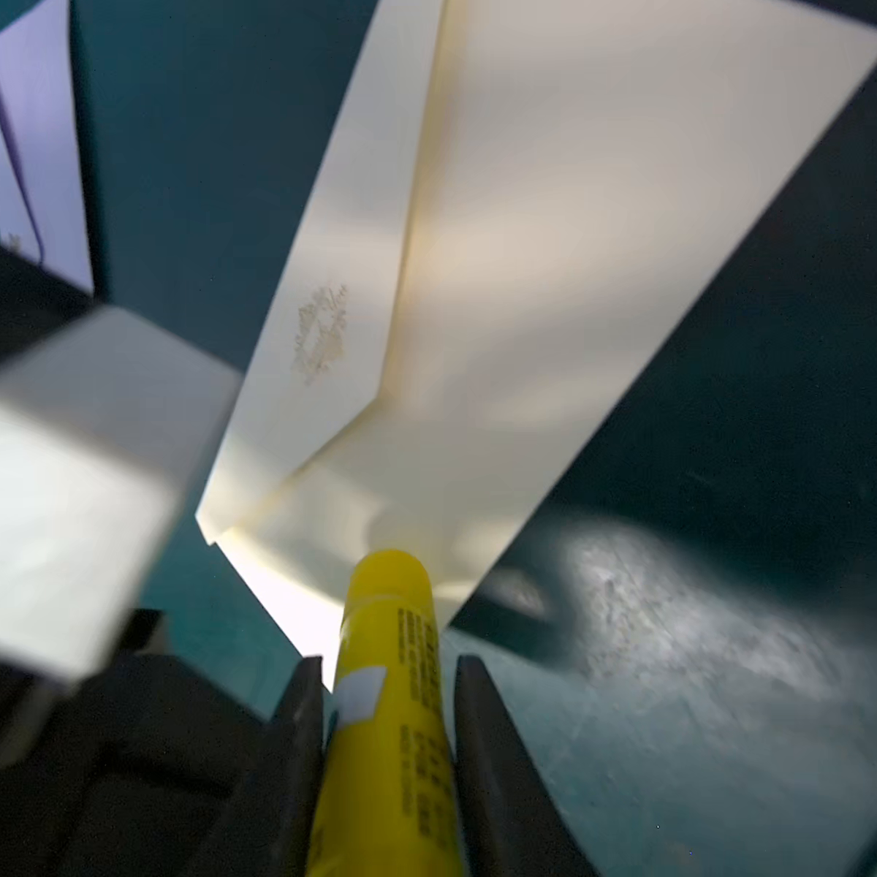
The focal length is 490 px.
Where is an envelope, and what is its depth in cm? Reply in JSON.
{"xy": [536, 199], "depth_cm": 12.4}
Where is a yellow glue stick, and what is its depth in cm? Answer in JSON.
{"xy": [385, 808], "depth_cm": 6.6}
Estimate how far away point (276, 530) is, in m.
0.196
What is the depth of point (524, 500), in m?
0.136
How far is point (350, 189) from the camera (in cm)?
15.5
